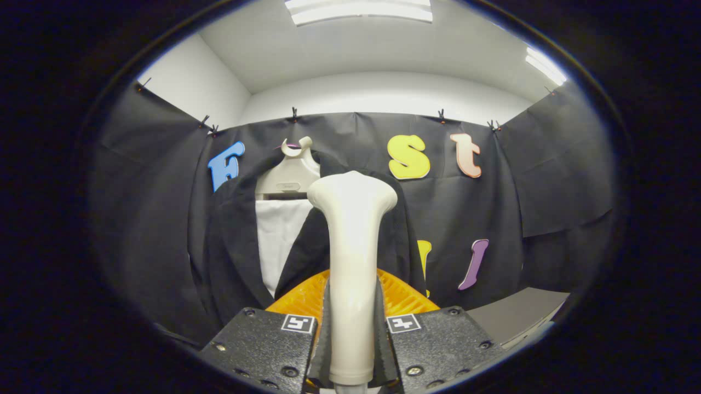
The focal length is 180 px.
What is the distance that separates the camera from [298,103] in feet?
4.88

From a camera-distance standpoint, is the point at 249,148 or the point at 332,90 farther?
the point at 332,90

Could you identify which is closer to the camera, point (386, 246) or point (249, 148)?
point (386, 246)

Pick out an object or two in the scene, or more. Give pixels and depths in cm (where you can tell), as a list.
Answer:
- pale hanger (288, 174)
- steamer (353, 245): 11.8 cm
- white shirt panel (277, 241): 26.4 cm

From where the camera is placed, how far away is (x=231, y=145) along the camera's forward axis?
2.665 feet

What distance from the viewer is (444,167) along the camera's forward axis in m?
0.74

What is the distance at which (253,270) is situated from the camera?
22.4 cm

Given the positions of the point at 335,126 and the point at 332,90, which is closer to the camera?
the point at 335,126

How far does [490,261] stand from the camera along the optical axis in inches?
26.76

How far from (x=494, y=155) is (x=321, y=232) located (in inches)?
41.69

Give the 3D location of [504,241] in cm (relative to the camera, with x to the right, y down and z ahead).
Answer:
(77.6, 21.9, 67.0)

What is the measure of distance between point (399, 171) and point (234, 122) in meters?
2.05

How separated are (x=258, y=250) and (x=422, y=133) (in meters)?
0.89

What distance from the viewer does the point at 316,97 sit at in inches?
57.67

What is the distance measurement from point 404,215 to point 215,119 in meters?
2.11

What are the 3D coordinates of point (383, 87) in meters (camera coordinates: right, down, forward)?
(0.274, -1.274, 1.352)

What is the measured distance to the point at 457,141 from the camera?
0.76 m

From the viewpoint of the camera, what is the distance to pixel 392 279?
11.5 centimetres
